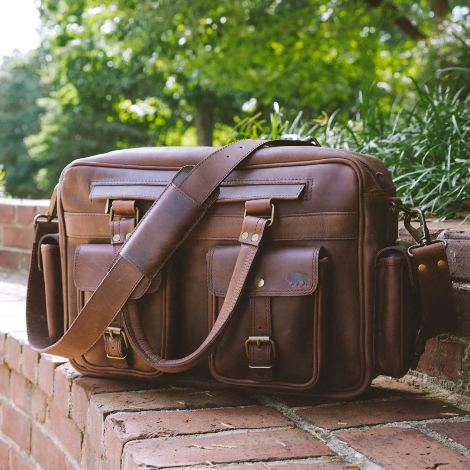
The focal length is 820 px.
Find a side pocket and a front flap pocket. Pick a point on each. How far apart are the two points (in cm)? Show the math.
Side pocket: at (394, 313), depth ≈ 91.3 cm
Front flap pocket: at (270, 317), depth ≈ 92.0 cm
Offset in the image plane ≈ 13.7 cm
Depth offset = 92.0 - 91.3 = 0.7 cm
Straight-line distance = √(offset in the image plane² + depth offset²) = √(13.7² + 0.7²) = 13.7 cm
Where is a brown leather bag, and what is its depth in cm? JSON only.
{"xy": [234, 268], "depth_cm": 93.5}
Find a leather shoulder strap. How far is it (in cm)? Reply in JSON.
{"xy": [141, 250], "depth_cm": 95.0}
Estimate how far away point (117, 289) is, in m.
0.95
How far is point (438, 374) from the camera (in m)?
1.03
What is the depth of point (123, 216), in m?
0.99
